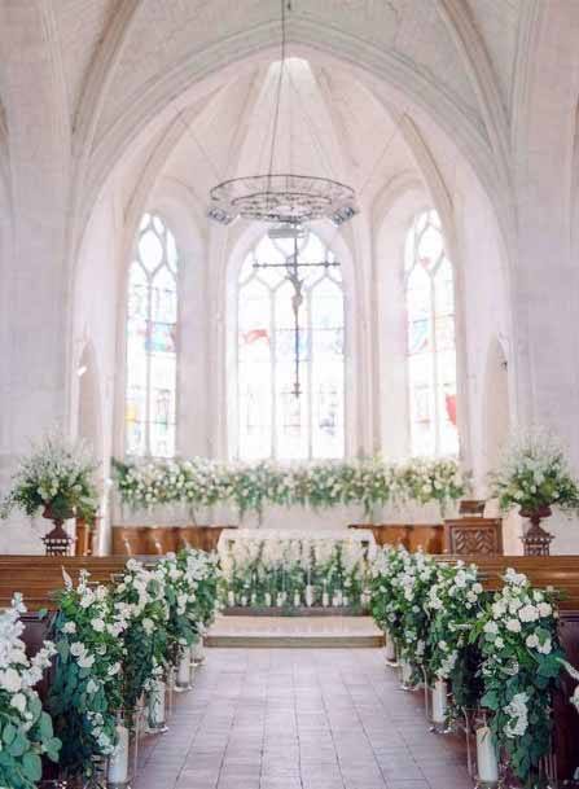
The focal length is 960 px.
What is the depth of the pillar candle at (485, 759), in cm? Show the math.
Opposite edges: (485, 725), (488, 784)
Actual size ~ 33.5 cm
Apparent size = sqrt((488 - 485)**2 + (784 - 725)**2) = 59 px
Distance = focal length * actual size / apparent size = 960 * 33.5 / 59 = 545.1 cm
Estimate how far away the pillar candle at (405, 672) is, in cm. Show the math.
Opposite edges: (404, 660), (405, 688)
Actual size ~ 25.6 cm
Apparent size = sqrt((405 - 404)**2 + (688 - 660)**2) = 28 px
Distance = focal length * actual size / apparent size = 960 * 25.6 / 28 = 877.7 cm
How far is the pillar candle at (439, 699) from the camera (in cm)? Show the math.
Opposite edges: (439, 679), (439, 724)
Actual size ~ 33.1 cm
Apparent size = 724 - 679 = 45 px
Distance = focal length * actual size / apparent size = 960 * 33.1 / 45 = 706.1 cm
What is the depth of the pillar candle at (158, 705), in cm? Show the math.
Opposite edges: (157, 680), (156, 730)
Actual size ~ 35.8 cm
Apparent size = sqrt((157 - 156)**2 + (730 - 680)**2) = 50 px
Distance = focal length * actual size / apparent size = 960 * 35.8 / 50 = 687.4 cm
